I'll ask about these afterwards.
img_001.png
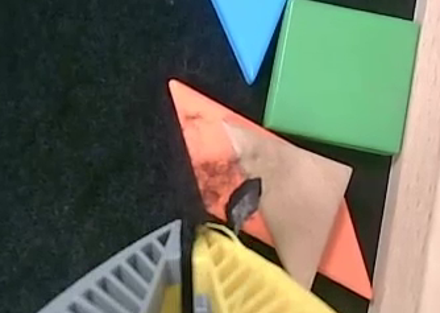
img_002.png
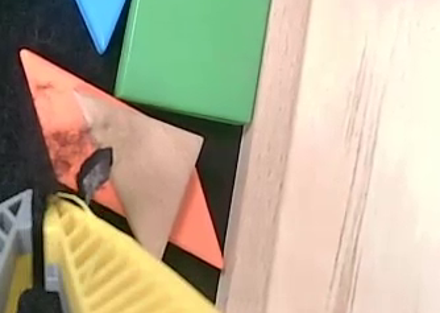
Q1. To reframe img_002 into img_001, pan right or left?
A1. Left

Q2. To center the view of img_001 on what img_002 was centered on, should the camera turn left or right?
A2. Right

